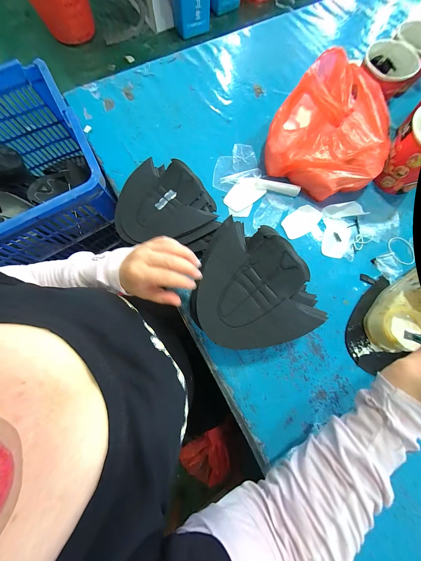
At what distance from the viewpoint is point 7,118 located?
0.50 meters

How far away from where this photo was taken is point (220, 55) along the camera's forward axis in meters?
0.49

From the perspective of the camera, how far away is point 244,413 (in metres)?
0.31

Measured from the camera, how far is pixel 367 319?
1.126 ft

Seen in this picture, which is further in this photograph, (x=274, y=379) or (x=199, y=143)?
(x=199, y=143)

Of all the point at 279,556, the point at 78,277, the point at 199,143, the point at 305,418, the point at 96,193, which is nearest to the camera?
the point at 279,556

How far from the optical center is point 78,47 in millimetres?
1598

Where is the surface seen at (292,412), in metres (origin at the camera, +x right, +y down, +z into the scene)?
(0.142, 0.229, 0.315)

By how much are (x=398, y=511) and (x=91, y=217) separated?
2.637 ft

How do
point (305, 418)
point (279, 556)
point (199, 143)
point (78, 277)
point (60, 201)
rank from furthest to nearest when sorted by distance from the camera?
1. point (199, 143)
2. point (60, 201)
3. point (305, 418)
4. point (78, 277)
5. point (279, 556)

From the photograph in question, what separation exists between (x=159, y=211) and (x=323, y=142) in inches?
13.41

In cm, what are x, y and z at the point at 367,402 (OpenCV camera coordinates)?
(20.0, 15.5, 23.1)

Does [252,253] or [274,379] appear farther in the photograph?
[274,379]

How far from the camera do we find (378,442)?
20.7 cm

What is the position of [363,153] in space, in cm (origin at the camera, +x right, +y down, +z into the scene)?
(28.3, -23.5, 33.5)

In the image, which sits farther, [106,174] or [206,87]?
[206,87]

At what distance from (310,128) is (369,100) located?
0.10 meters

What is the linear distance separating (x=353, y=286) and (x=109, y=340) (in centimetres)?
43.7

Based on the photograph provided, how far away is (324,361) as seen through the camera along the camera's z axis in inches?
13.21

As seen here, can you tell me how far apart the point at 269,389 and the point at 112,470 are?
0.855 ft

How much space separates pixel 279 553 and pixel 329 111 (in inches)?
23.47

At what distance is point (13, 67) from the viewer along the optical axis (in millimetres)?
437

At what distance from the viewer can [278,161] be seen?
362mm
